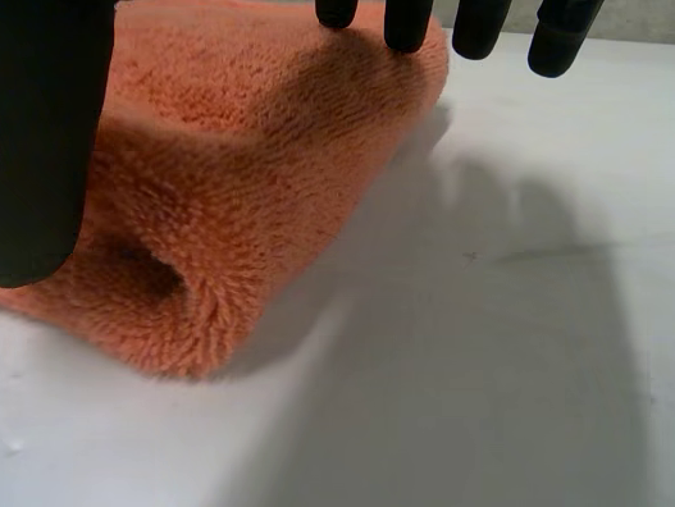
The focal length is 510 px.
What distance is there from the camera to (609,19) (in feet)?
1.748

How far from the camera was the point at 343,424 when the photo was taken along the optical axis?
0.165 m

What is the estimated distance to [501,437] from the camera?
16.3 cm

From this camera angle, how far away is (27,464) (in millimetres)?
153

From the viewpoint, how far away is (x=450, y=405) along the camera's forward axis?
0.171 metres

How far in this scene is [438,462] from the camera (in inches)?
6.16

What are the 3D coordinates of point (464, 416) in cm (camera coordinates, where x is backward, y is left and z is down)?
(-16.8, -4.1, 5.3)

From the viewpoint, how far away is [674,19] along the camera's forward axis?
51.2 centimetres

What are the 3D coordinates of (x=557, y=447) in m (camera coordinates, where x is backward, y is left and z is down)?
(-0.161, -0.068, 0.060)

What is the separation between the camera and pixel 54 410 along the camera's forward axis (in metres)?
0.167

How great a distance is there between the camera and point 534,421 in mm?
167

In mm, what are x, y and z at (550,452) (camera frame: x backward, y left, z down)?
(-160, -65, 61)
